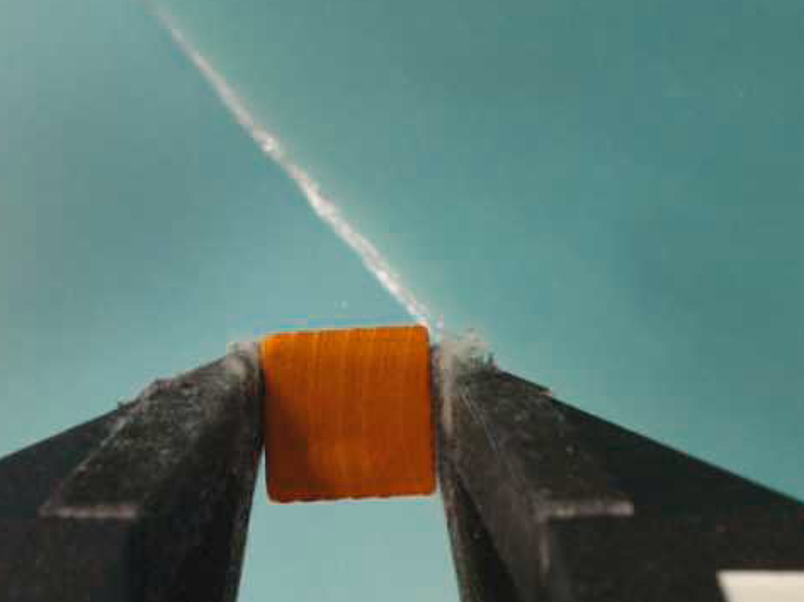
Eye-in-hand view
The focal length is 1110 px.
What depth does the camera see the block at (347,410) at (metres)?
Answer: That's 0.138 metres.
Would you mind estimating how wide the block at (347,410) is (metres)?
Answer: It's about 0.021 metres across.
